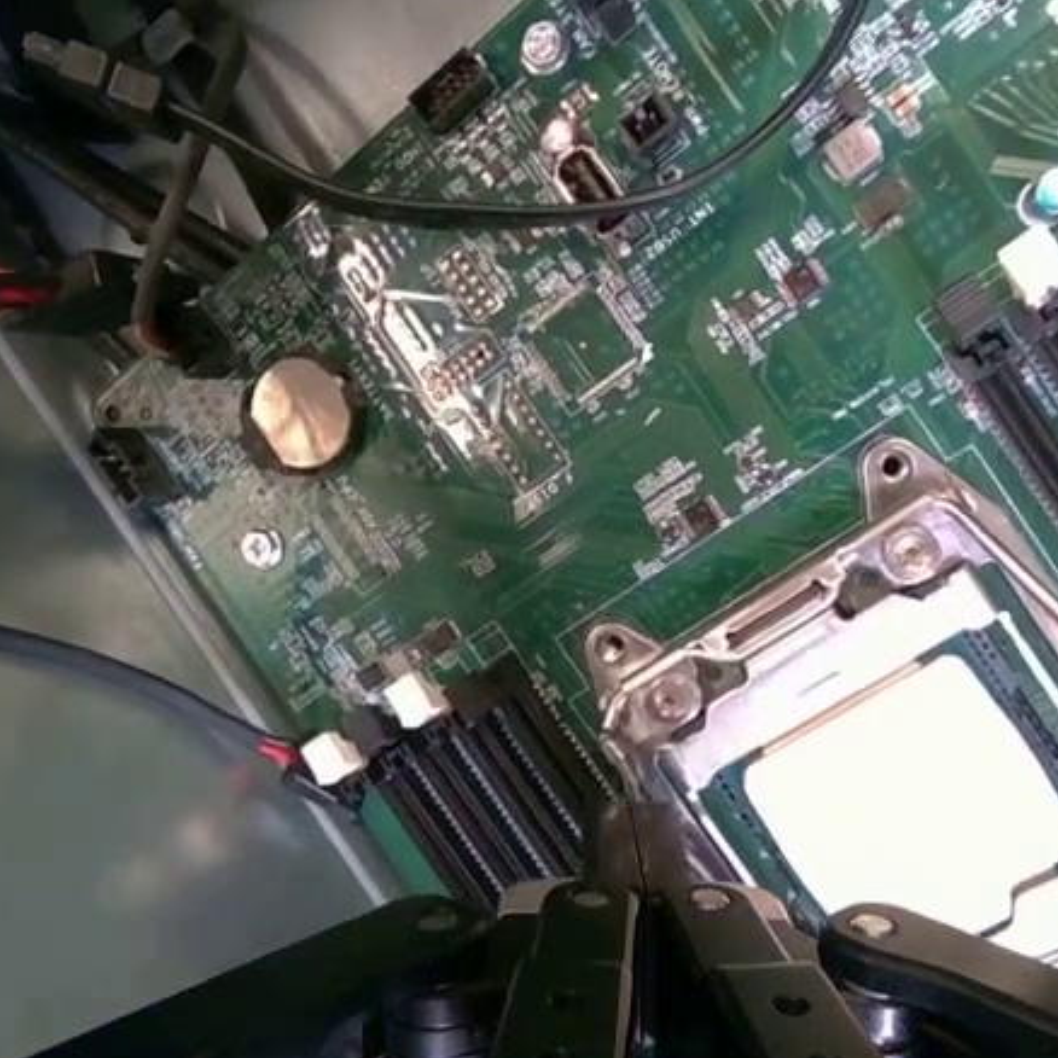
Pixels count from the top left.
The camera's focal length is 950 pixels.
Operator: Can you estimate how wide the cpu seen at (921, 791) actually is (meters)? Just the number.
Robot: 0.042
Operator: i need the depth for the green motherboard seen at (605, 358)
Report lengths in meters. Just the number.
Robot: 0.162
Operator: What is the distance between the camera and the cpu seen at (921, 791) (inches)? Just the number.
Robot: 6.1
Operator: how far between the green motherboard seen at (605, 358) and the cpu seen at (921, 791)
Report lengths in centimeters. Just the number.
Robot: 8.9
